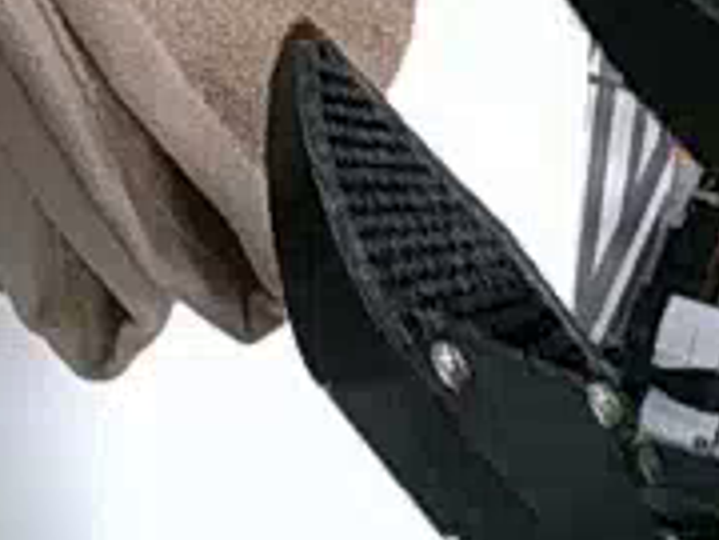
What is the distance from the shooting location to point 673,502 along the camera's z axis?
151mm

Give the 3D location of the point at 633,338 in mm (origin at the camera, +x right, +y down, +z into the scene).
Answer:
(2659, 647, 8757)

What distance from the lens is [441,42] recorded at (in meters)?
0.442

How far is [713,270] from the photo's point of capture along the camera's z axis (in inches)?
351.06

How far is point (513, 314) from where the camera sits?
15.6 centimetres

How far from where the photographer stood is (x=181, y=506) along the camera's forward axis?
0.360 m

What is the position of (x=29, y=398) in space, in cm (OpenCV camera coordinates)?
(-9.9, 3.8, 25.7)

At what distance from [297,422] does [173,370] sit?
128 millimetres

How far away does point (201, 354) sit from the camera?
1.101 ft

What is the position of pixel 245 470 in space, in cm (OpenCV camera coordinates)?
(-5.3, 9.1, 40.3)

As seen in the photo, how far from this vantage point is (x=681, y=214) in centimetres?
899.2

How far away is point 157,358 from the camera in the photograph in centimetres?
31.0

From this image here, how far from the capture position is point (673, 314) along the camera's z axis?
28.327ft
